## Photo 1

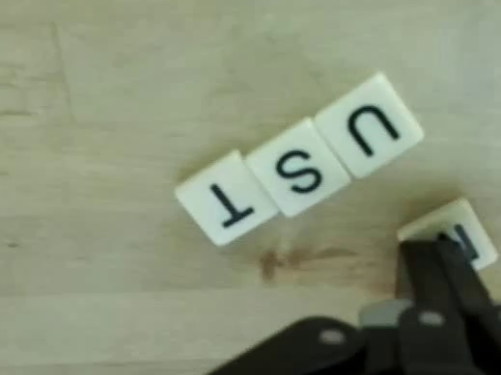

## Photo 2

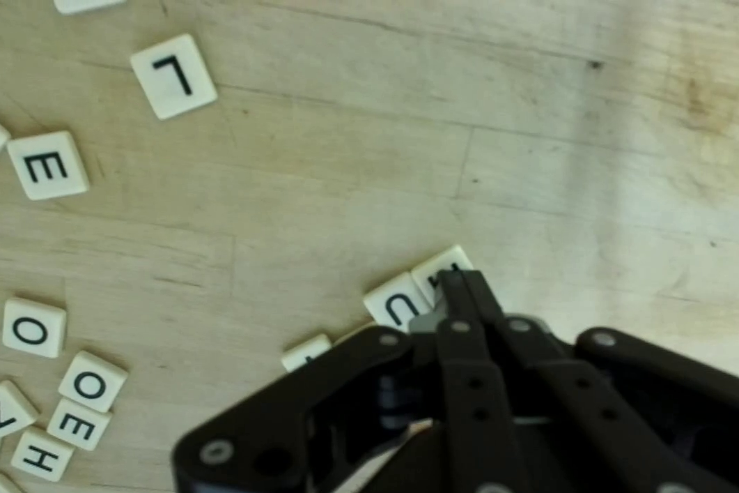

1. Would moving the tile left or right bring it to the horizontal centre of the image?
right
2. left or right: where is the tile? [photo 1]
right
